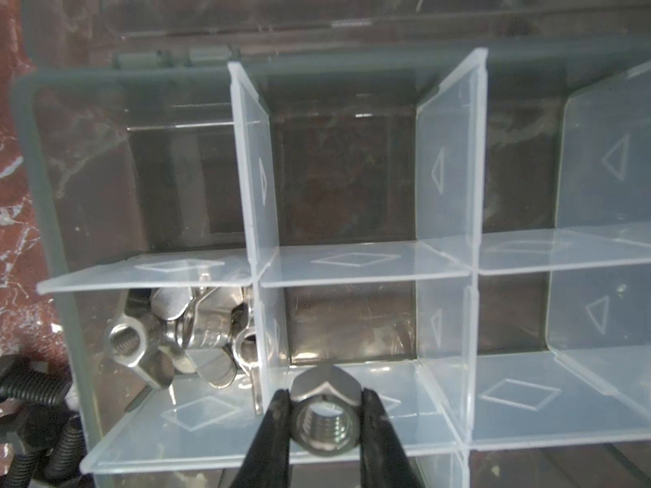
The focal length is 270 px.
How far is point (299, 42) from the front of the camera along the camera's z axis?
0.427 ft

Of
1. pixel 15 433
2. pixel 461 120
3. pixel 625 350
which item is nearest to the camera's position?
pixel 461 120

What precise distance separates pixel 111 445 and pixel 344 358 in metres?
0.108

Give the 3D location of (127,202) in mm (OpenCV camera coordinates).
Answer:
(-95, -18, 131)

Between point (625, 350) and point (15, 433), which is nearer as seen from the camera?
point (625, 350)

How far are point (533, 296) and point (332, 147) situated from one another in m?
0.134

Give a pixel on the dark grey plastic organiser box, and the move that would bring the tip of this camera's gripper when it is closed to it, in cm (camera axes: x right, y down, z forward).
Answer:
(47, 177), offset (-9.7, -7.3, 0.0)

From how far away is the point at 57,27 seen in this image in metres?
0.127

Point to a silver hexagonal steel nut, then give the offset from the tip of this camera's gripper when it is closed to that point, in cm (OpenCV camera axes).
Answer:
[324,384], offset (0.0, -0.8, -0.6)

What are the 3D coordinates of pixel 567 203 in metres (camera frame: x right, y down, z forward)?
(0.121, -0.019, 0.139)

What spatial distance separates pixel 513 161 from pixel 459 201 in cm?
7.2

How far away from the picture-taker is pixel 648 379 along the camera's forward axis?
4.16 inches

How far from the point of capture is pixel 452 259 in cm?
10.4

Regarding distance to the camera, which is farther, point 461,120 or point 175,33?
point 175,33

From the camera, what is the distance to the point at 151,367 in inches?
4.80

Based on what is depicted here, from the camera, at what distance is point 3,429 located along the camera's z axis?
0.146 meters

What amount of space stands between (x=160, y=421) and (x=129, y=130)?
4.97 inches

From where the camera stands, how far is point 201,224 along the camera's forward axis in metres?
0.140

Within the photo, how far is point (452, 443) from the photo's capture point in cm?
10.2
